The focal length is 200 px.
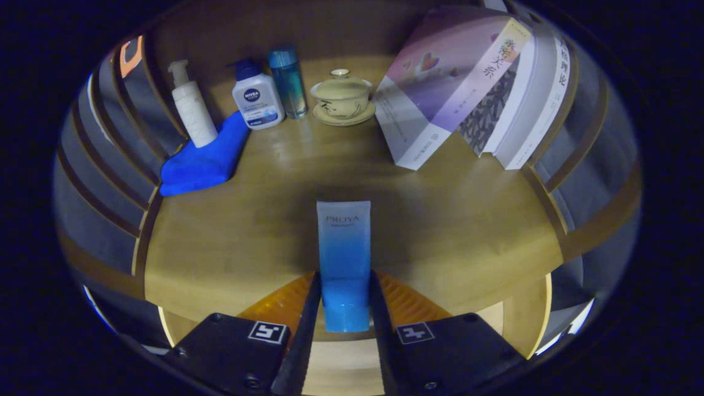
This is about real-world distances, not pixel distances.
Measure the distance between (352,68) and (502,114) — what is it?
0.210m

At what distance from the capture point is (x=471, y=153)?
20.7cm

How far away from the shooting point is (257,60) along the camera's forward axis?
0.593 feet

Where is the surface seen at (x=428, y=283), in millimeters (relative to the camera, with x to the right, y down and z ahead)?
(57, 74, 129)

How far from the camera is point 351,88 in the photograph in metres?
0.195

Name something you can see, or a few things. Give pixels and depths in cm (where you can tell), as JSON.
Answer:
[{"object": "slim blue bottle", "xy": [288, 81], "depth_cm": 21.3}, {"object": "folded blue cloth", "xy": [205, 159], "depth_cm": 19.9}, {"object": "blue-and-white cosmetic tube", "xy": [344, 248], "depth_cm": 11.8}, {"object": "wooden countertop", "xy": [474, 230], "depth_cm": 15.1}, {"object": "white pump bottle", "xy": [191, 107]}, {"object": "white-and-blue lotion bottle", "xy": [256, 97], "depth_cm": 20.7}]

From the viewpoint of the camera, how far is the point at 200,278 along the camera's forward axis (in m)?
0.131

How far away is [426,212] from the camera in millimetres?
166

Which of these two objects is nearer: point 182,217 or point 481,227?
point 481,227

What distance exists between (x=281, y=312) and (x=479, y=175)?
22.8 centimetres

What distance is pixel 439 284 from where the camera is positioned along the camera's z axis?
127mm

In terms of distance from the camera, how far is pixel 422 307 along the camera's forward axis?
0.268 feet

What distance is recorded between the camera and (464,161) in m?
0.199

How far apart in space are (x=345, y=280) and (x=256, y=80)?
0.869ft

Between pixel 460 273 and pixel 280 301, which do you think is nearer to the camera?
pixel 280 301

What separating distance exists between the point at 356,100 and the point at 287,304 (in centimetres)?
23.4

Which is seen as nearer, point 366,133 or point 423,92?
point 423,92

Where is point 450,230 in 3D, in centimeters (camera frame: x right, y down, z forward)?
(8.4, 3.2, 15.3)
